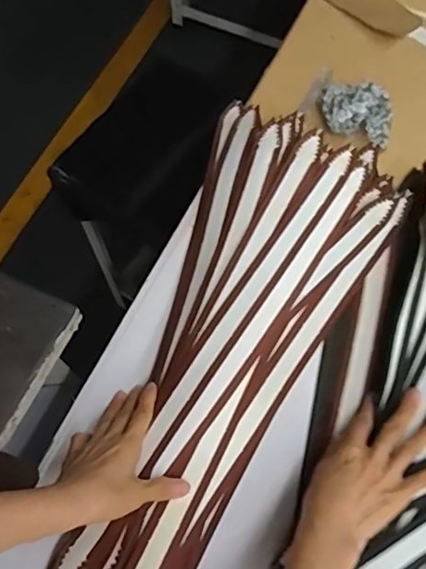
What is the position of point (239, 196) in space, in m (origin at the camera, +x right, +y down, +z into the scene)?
(0.031, -0.100, 0.624)

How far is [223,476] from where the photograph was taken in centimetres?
49.4

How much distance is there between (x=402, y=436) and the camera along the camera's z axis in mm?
497

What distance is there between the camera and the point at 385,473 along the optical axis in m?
0.471

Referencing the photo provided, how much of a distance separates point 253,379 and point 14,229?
3.960 ft

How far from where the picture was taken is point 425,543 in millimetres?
453

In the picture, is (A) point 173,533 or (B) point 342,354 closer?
(A) point 173,533

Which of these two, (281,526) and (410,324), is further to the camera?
(410,324)

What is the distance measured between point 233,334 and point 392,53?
490 millimetres

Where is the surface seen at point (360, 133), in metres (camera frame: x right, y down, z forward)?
(0.188, -0.189, 0.689)

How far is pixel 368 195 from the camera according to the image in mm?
648

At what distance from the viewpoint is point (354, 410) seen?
1.783 ft

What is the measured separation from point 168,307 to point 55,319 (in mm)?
167

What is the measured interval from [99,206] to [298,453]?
64.3 centimetres

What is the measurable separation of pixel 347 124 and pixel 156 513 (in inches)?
20.32

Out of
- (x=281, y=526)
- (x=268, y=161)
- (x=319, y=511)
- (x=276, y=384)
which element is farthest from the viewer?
(x=268, y=161)

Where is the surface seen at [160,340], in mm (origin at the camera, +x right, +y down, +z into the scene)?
(-57, 62, 579)

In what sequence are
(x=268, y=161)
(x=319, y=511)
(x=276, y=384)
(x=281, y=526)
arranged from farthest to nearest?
1. (x=268, y=161)
2. (x=276, y=384)
3. (x=281, y=526)
4. (x=319, y=511)

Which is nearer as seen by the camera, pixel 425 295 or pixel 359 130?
pixel 425 295

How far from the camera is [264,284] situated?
0.570m

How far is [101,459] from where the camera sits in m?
0.435

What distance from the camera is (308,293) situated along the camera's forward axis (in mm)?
589

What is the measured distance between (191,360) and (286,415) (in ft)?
0.383
